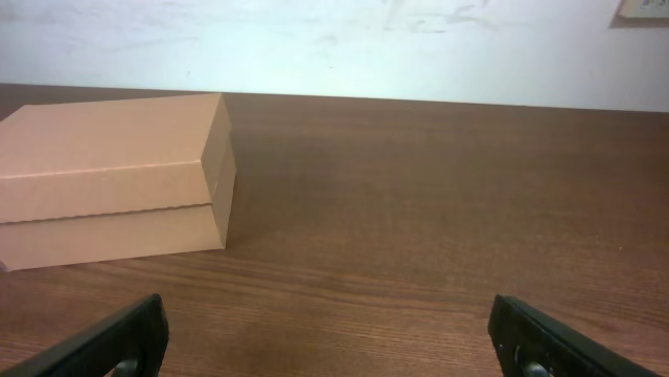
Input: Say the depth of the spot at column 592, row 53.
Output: The spot at column 592, row 53 sits about 52.3 centimetres away.
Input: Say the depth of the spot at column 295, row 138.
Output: The spot at column 295, row 138 sits about 48.8 centimetres away.
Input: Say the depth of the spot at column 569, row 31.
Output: The spot at column 569, row 31 sits about 50.9 centimetres away.
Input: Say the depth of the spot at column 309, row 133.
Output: The spot at column 309, row 133 sits about 50.2 centimetres away.
